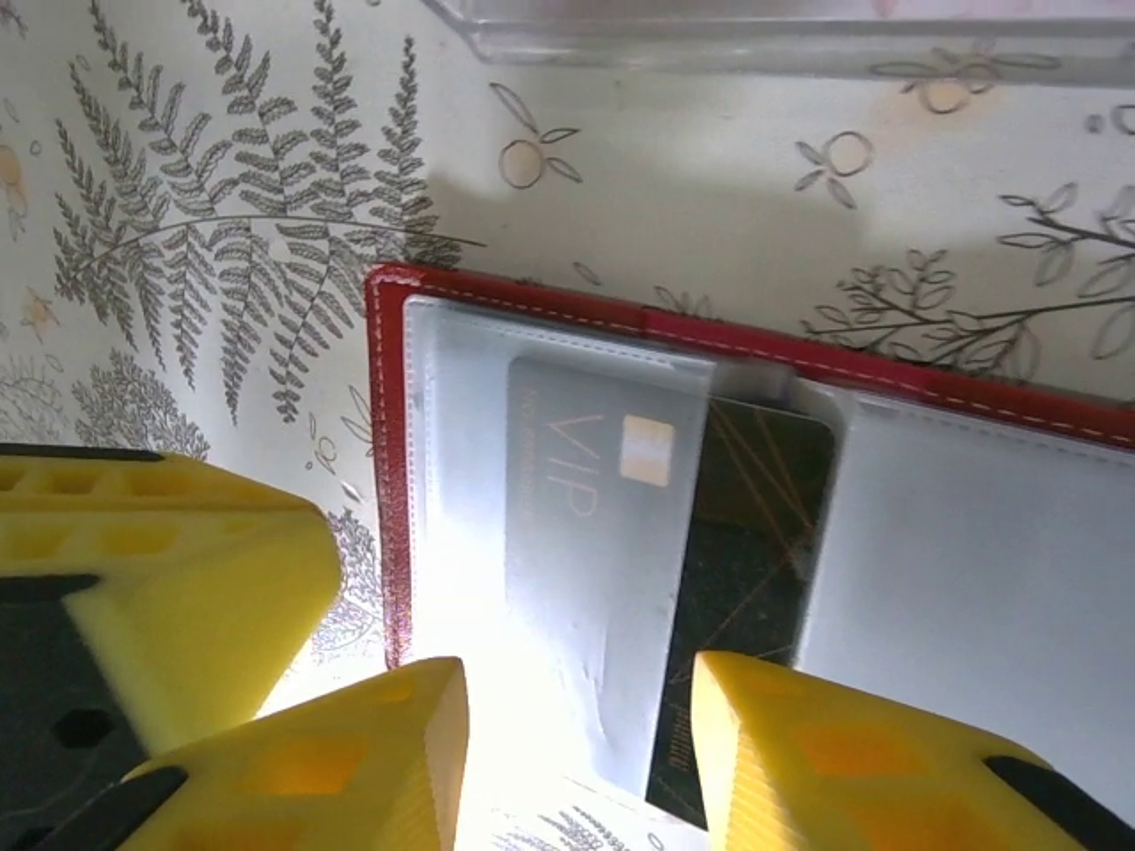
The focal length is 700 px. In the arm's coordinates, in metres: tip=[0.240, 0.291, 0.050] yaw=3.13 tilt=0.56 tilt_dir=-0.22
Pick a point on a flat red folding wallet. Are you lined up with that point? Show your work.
Flat red folding wallet: at (392, 534)
Spot straight below the gripper: (676, 578)
Offset right in the picture ~ -0.074 m
Offset up in the picture ~ -0.013 m (as if seen from straight overhead; perspective puts the point's pixel above the landing spot)
Picture right, in the arm's axes = (cos(yaw), sin(yaw)) = (cos(3.13), sin(3.13)) = (-1.000, 0.012)
Picture up, in the arm's axes = (-sin(yaw), cos(yaw)) = (-0.012, -1.000)
Move = offset right * picture right + offset up * picture up = -0.074 * (-1.000, 0.012) + (-0.013) * (-0.012, -1.000) = (0.074, 0.012) m
New position = tip + move = (0.240, 0.291) + (0.074, 0.012) = (0.314, 0.303) m
Distance to move = sqrt(0.074**2 + 0.012**2) = 0.075 m
Lined up (within 0.02 m)? 0.075 >= 0.02, so no
